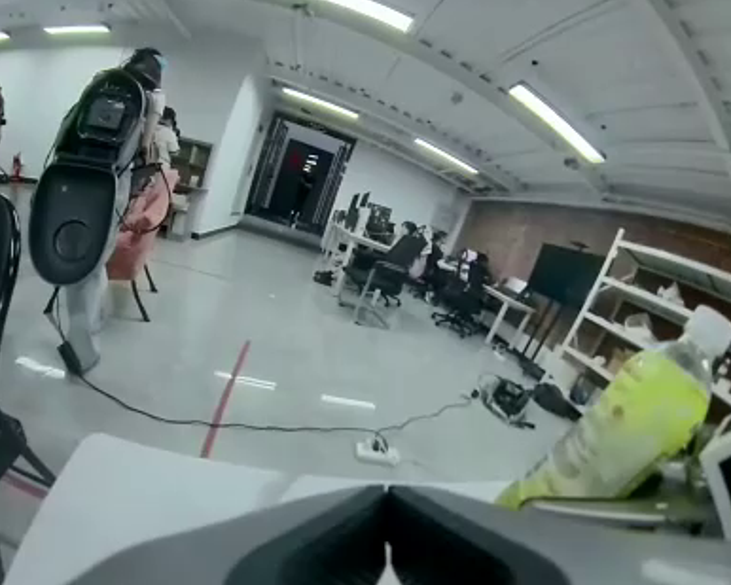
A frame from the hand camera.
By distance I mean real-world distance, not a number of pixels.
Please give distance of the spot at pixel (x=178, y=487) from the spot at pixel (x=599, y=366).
3.23 m
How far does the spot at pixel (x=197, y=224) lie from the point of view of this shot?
3.68 m
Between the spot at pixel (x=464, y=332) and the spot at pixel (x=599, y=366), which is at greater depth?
the spot at pixel (x=464, y=332)
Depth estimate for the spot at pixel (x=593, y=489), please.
0.12 m
